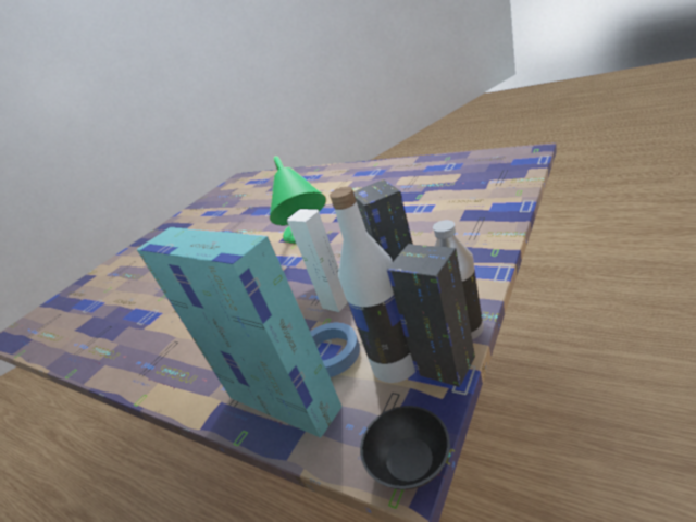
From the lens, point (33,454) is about 1.84 meters away.
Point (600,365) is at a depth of 1.42 meters.
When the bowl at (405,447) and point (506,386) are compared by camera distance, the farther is point (506,386).
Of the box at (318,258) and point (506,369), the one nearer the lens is the box at (318,258).
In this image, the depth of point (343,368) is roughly 0.68 meters.
